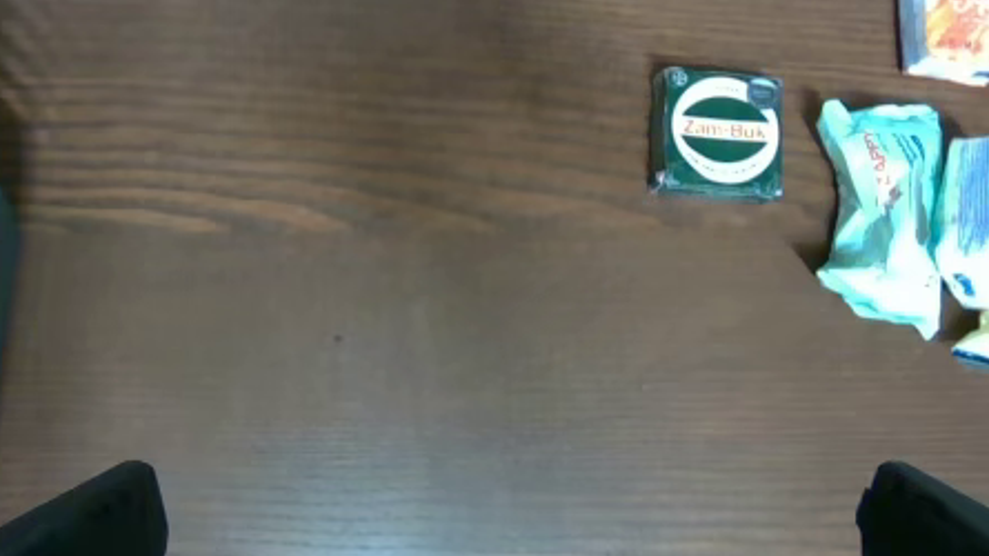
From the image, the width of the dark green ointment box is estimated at 2.6 inches.
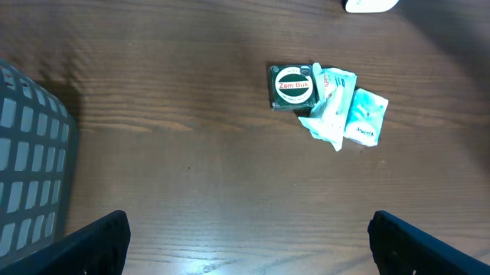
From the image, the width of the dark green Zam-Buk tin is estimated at 2.6 inches.
